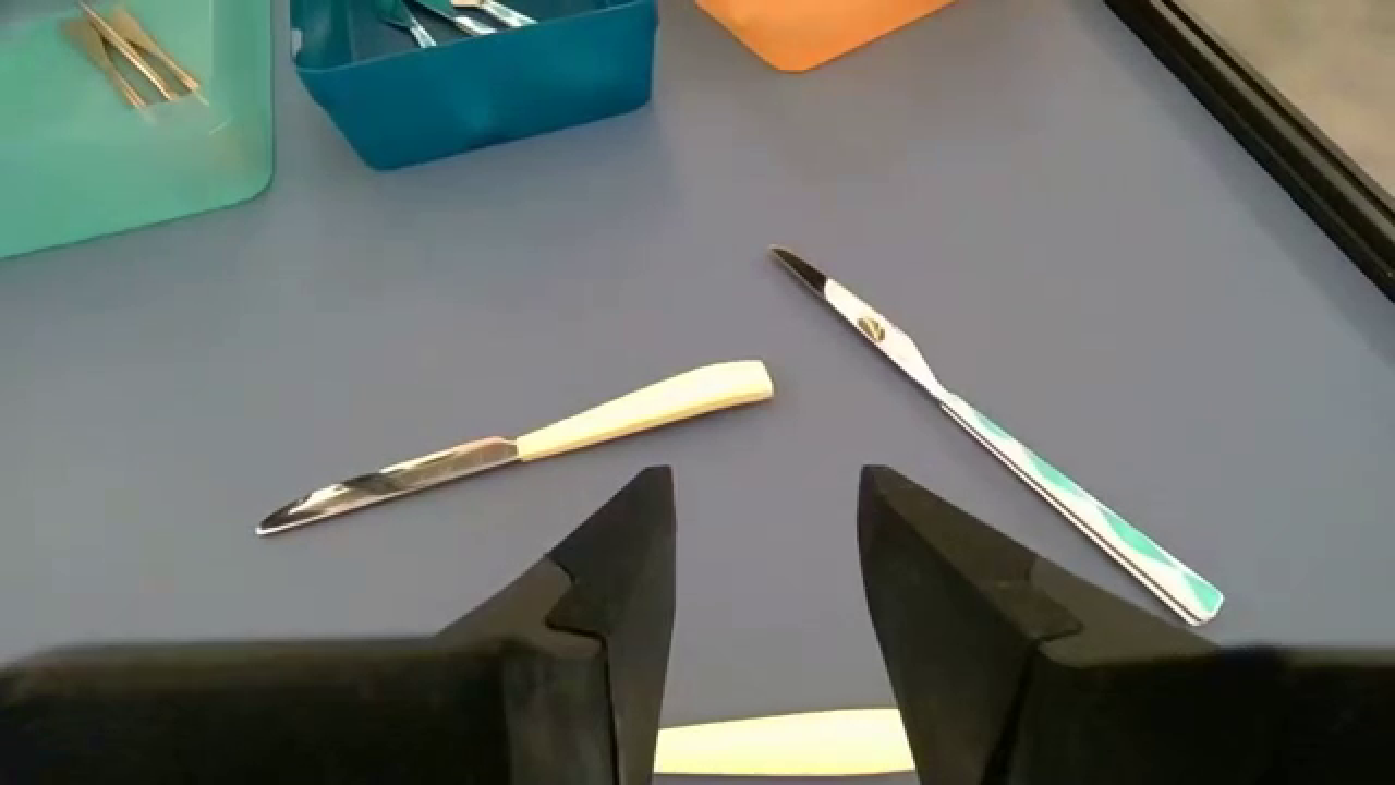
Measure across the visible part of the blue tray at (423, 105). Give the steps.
True size ≈ 17.3 cm
Opposite edges: (306, 85), (650, 85)
Size in pixels = 650 - 306 = 344 px
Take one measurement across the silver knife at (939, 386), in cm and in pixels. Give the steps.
True size ≈ 22.9 cm
Opposite edges: (773, 248), (1212, 614)
Size in pixels = sqrt((1212 - 773)^2 + (614 - 248)^2) = 572 px
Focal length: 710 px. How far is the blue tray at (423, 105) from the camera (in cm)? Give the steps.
Distance = focal length * true size / size in pixels = 710 * 17.3 / 344 = 35.7 cm
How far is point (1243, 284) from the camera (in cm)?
33.0
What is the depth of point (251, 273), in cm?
35.7
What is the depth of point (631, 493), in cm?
9.5
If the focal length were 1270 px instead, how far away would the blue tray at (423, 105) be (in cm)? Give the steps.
Distance = focal length * true size / size in pixels = 1270 * 17.3 / 344 = 63.9 cm
